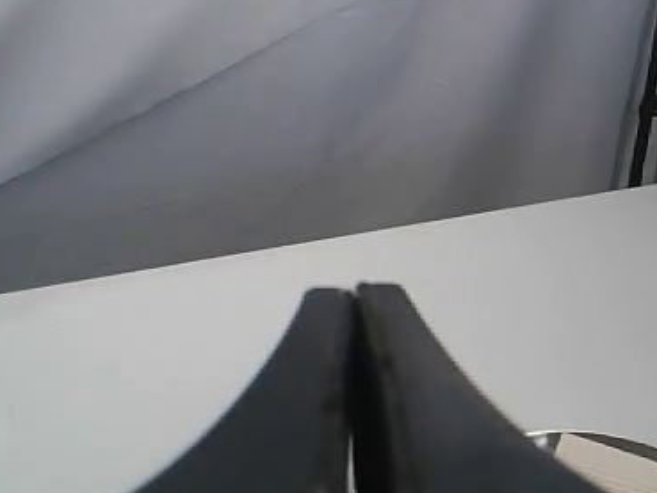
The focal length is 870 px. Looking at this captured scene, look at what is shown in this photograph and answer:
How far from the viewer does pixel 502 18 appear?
1.37 m

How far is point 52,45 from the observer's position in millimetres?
1135

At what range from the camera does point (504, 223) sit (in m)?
0.99

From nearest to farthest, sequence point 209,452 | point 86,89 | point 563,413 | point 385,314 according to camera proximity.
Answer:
point 209,452, point 385,314, point 563,413, point 86,89

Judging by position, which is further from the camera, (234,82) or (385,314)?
(234,82)

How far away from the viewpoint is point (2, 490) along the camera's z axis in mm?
640

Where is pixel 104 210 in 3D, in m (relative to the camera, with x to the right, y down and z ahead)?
(-0.328, -0.053, 1.293)

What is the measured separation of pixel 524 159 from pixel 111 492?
1.07 metres

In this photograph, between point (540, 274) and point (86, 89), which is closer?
point (540, 274)

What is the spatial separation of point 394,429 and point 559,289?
82.2 cm

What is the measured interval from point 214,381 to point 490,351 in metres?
0.24

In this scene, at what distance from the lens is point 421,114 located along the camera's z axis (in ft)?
4.67

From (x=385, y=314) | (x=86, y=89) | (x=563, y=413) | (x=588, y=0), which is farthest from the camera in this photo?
(x=588, y=0)

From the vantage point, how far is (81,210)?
127.9cm

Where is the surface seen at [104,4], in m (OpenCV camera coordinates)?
(-0.295, -0.317, 1.132)

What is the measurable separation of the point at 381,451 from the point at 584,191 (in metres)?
1.59

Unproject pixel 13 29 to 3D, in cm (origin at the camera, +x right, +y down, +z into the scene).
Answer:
(-40.1, -27.6, 110.5)

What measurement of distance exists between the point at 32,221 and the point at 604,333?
814 millimetres

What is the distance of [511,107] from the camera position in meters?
1.47

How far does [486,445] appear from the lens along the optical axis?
0.252 feet

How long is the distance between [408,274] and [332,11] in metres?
0.54

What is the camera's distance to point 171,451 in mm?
673

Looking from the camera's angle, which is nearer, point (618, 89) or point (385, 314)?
point (385, 314)
